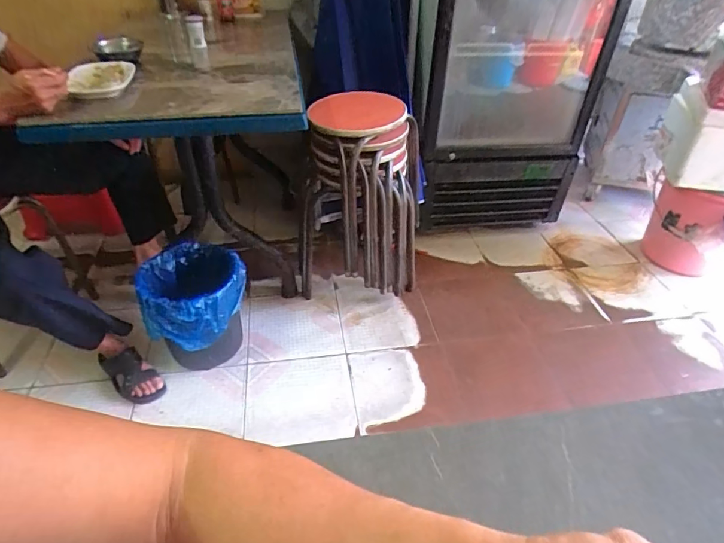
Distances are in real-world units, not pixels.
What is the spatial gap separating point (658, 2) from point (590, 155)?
2.025 feet

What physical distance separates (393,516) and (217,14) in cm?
170.4

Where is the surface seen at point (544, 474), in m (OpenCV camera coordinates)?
(0.147, 0.164, 0.373)

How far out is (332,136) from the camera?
1.204 m

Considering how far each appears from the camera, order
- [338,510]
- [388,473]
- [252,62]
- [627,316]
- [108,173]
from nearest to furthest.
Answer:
1. [338,510]
2. [388,473]
3. [252,62]
4. [108,173]
5. [627,316]

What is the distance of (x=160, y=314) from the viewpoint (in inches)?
45.47

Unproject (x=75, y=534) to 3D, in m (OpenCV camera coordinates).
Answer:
(-0.151, 0.139, 0.241)

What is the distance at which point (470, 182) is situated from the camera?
1.703 metres

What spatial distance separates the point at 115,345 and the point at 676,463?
1.280m

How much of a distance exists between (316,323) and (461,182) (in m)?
0.746

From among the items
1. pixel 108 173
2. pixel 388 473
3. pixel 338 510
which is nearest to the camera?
pixel 338 510

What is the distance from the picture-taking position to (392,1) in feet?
6.957

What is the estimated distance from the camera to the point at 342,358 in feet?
4.529

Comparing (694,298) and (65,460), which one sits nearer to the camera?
(65,460)

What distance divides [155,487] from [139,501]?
0.012 meters

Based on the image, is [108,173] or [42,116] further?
[108,173]

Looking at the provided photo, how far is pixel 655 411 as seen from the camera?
1.392 feet

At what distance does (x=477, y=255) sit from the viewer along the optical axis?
1.773m

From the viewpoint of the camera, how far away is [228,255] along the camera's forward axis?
51.69 inches

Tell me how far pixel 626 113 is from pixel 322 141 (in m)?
1.299

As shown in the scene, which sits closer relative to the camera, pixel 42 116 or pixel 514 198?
pixel 42 116

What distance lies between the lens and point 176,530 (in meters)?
0.282

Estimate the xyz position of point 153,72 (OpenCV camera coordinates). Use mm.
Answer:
(-537, -513, 1171)
